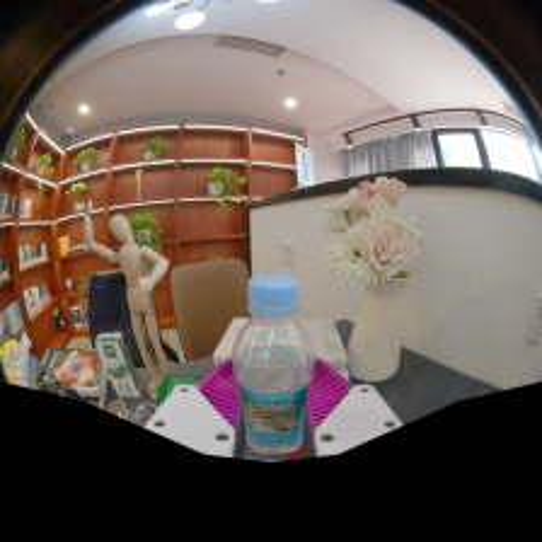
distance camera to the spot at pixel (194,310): 90.1 cm
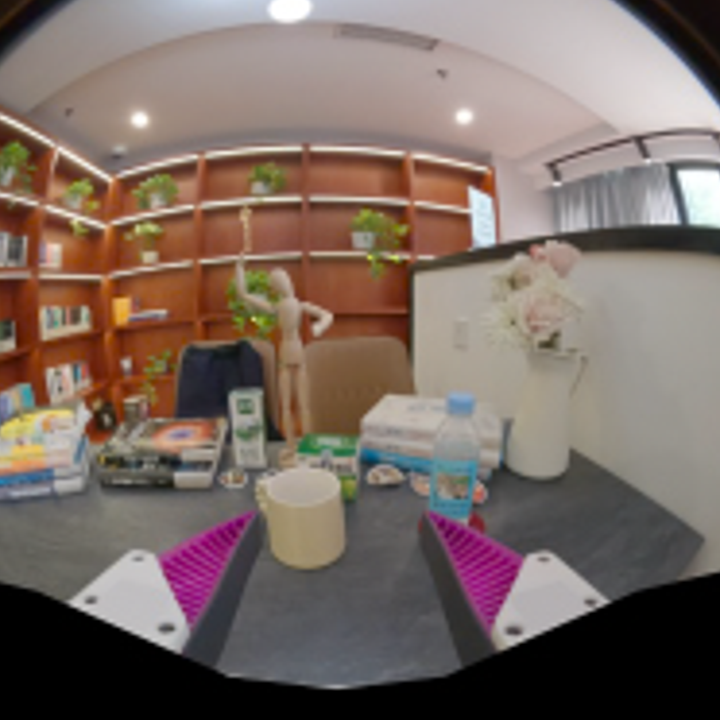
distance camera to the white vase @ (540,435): 46.7 cm
